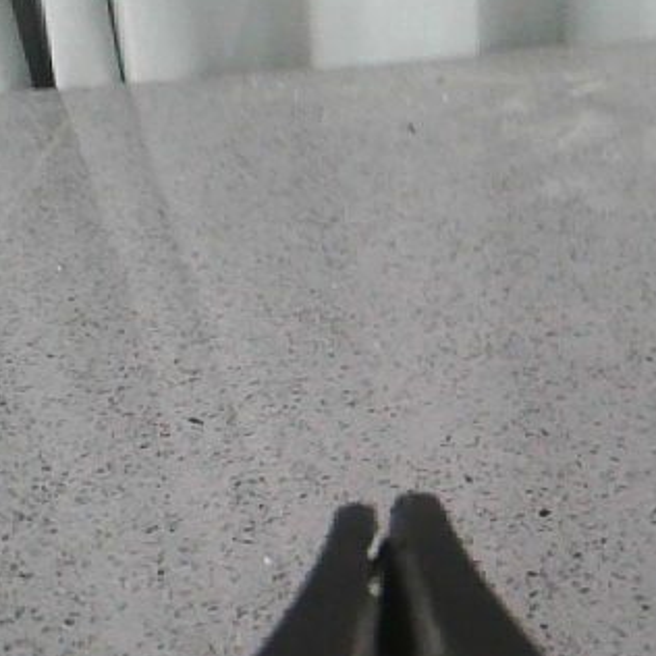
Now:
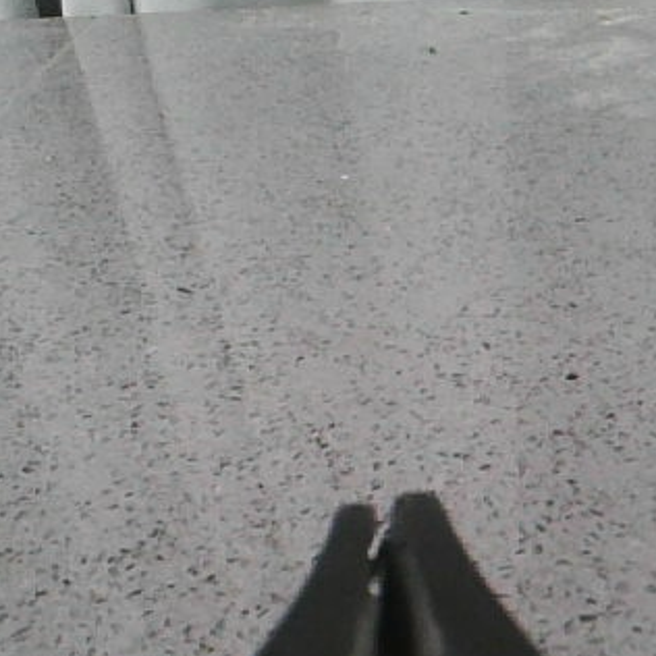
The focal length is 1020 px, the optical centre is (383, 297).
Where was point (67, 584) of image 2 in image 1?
out of view
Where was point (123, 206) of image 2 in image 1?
[132, 322]
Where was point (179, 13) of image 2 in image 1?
[169, 83]
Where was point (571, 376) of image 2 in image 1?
[544, 513]
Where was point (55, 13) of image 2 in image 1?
[48, 83]
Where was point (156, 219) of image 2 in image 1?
[164, 336]
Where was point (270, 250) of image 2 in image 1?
[271, 371]
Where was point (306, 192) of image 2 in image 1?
[300, 303]
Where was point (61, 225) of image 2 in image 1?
[77, 345]
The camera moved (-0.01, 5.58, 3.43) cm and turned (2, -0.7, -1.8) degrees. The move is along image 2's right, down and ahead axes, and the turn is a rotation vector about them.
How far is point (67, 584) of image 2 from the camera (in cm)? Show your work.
Same point in image 1: out of view, so can't triangulate
Estimated depth ≈ 21.5 cm
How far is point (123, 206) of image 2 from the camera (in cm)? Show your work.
Same point in image 1: (132, 322)
Lens distortion: small
Corrected for the turn = (132, 322) rotated by (-2, 0.7, 1.8) degrees = (144, 350)
Disparity in y = 350 - 206 = 144 px
Pixels from centre = 350 - 297 = 53 px
Depth = (focal length × move down - pixels from centre × move ahead) / disparity = (1020 × 5.58 - 53 × 3.43) / 144 = (5691.6 - 181.79) / 144 = 5509.81 / 144 = 38.3 cm
